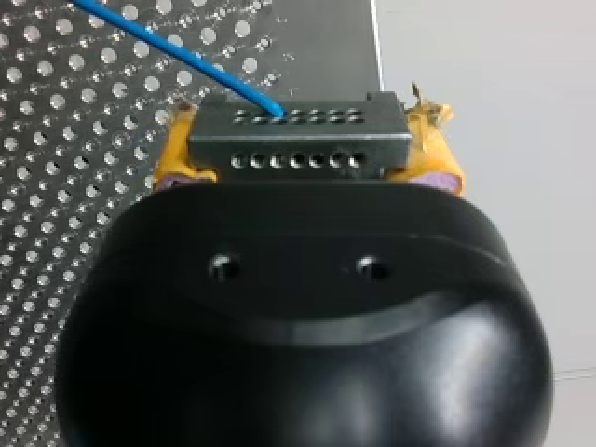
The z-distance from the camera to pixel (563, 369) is 44.2 cm.
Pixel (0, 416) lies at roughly 46.9 cm from the camera.
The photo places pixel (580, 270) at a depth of 40.2 cm.
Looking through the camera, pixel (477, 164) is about 36.5 cm away.
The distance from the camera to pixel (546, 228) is 38.6 cm.
